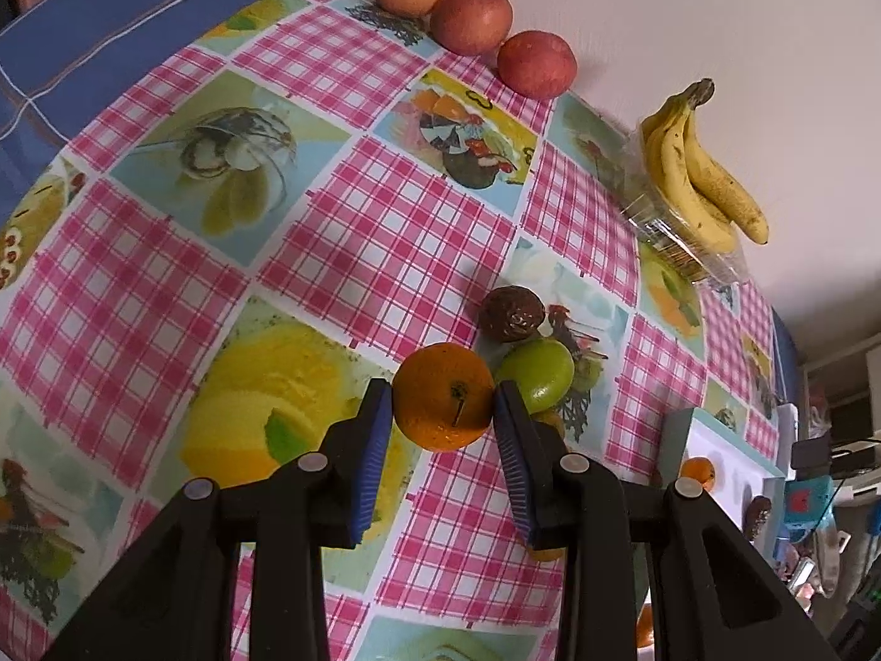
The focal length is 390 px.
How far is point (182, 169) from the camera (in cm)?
18.4
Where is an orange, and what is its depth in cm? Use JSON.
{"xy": [443, 385], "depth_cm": 11.6}
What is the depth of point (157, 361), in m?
0.148
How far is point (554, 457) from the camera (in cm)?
7.7
